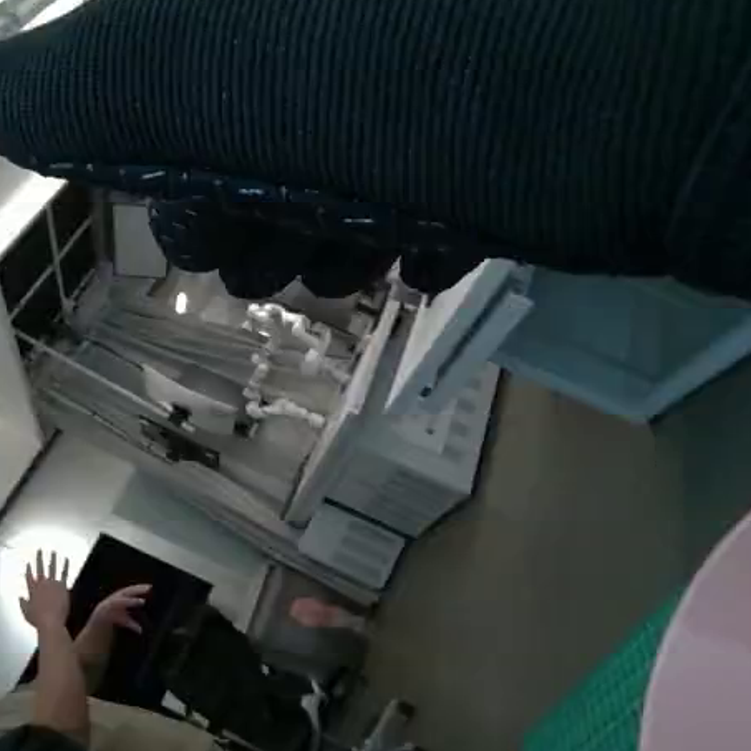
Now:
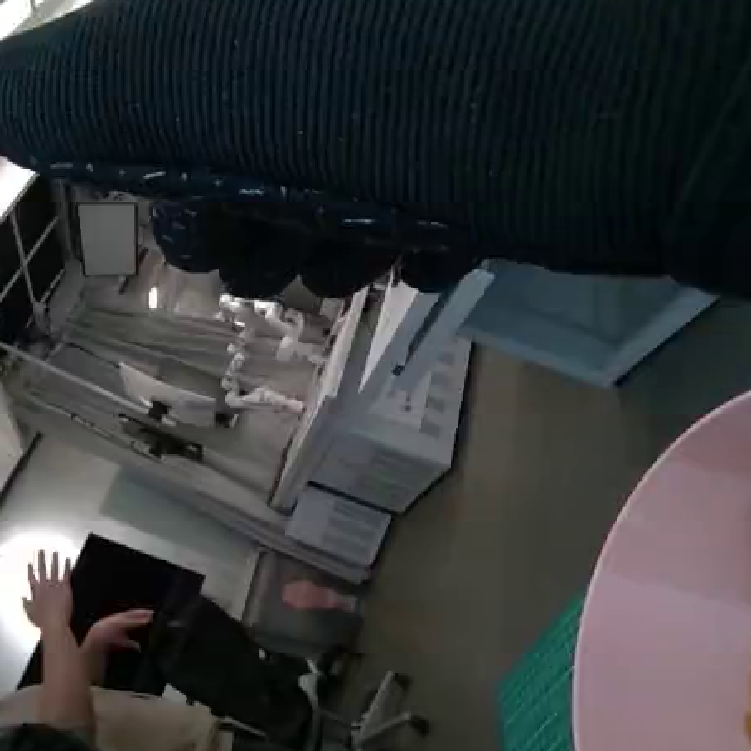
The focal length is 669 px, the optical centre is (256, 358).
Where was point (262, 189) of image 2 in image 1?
on the gripper
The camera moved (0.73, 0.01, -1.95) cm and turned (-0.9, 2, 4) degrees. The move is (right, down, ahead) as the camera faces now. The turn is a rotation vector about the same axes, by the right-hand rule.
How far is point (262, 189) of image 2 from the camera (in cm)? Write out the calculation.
In image 1: it moves with the camera, so can't triangulate
Depth: about 10.0 cm
